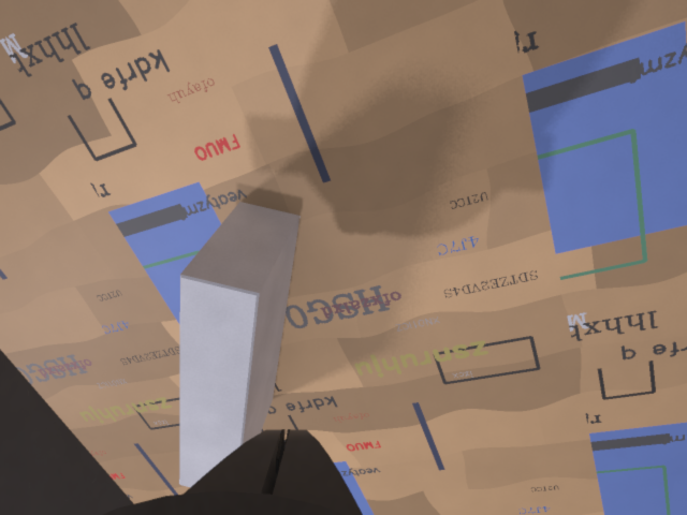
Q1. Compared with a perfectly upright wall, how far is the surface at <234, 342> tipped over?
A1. 90°.

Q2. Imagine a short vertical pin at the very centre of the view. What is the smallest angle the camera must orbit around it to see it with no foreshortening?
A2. 59°.

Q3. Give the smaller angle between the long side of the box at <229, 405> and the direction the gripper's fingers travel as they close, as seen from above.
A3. 79°.

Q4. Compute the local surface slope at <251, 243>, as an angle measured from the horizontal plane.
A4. 90°.

